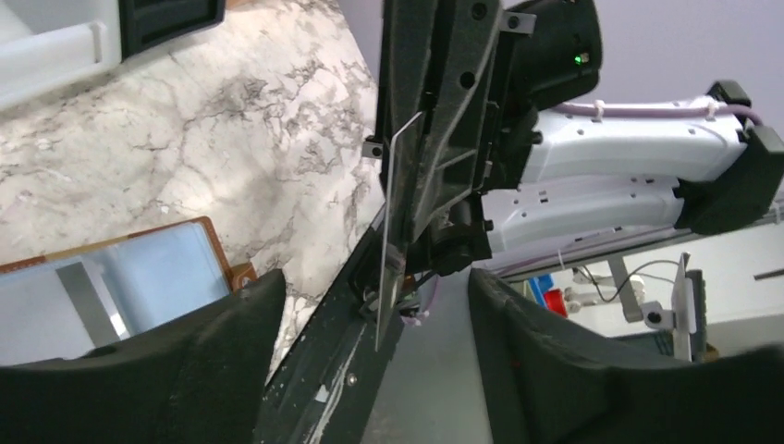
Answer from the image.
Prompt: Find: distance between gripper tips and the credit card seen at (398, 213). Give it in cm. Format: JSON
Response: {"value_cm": 3.3}

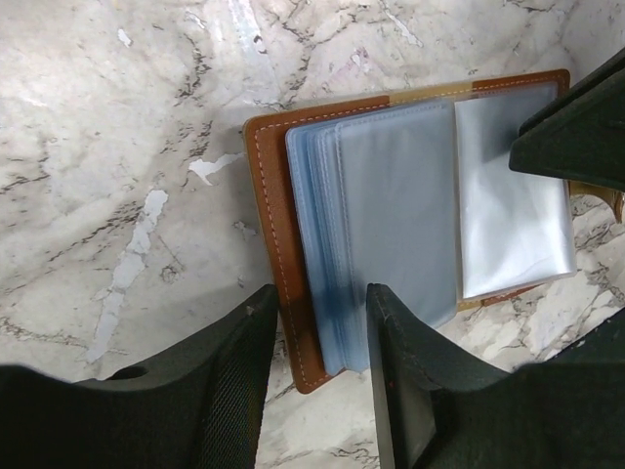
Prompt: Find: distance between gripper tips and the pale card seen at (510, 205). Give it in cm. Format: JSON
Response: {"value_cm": 9.9}

